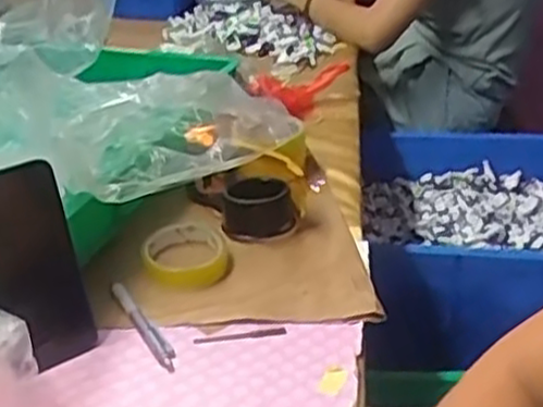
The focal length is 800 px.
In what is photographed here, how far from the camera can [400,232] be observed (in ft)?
4.545

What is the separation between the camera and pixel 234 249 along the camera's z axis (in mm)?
830

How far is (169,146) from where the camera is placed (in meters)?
0.869

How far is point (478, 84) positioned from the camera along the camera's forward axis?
1.756m

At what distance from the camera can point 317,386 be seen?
632 mm

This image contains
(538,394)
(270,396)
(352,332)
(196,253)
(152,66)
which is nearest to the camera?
(538,394)

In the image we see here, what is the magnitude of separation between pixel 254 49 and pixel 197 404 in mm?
1052

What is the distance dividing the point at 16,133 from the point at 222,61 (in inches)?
19.98

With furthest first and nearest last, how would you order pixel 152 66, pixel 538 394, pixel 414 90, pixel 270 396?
pixel 414 90
pixel 152 66
pixel 270 396
pixel 538 394

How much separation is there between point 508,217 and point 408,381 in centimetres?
58.3

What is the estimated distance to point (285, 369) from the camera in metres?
0.652

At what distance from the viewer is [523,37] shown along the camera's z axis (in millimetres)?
1800

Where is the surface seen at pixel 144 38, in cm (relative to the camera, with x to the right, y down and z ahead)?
(-33.2, -43.0, 208.1)

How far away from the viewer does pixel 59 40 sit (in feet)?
2.526

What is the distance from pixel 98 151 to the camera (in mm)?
758

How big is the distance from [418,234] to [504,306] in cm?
22.9

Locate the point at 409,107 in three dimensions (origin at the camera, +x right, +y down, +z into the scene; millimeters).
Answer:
(297, -207, 1723)

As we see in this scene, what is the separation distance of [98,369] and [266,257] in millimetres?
234

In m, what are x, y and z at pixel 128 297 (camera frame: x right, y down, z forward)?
(-0.133, 0.088, 0.740)

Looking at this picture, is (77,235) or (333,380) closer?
(333,380)

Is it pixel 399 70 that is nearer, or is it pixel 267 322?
pixel 267 322

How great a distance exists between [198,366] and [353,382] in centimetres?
12.9

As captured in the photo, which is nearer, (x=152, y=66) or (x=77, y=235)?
(x=77, y=235)
